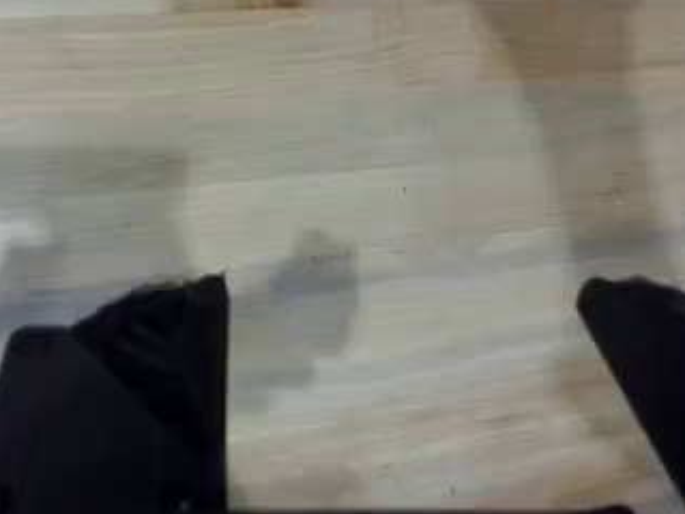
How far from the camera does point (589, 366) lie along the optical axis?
51.9 cm

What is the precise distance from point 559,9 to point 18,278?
0.35 m

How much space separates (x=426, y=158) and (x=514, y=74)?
7.7 centimetres

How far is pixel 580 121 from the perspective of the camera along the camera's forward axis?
0.51 m

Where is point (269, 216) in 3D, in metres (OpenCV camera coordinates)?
(-0.041, -0.022, 0.429)

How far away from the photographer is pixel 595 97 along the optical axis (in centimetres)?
50.9

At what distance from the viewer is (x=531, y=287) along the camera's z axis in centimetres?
49.9

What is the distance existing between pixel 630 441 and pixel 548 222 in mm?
154

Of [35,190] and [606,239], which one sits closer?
[35,190]

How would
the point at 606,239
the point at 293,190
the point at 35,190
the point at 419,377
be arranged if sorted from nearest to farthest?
the point at 35,190 → the point at 293,190 → the point at 419,377 → the point at 606,239

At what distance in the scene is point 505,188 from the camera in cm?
48.8

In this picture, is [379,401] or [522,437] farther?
[522,437]

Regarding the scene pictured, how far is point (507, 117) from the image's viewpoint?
19.11 inches

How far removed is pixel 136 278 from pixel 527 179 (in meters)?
0.24

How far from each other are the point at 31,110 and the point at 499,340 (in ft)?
0.99

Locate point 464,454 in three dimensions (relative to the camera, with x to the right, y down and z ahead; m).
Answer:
(0.071, 0.118, 0.487)

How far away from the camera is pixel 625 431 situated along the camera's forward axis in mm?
532

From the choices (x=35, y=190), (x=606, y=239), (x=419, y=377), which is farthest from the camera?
(x=606, y=239)

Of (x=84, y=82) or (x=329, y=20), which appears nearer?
(x=84, y=82)

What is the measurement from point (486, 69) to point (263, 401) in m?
0.23

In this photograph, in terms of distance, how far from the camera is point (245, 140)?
0.42m

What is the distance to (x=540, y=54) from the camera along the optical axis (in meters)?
0.49

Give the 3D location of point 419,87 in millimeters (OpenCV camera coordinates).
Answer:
(43, -98, 461)
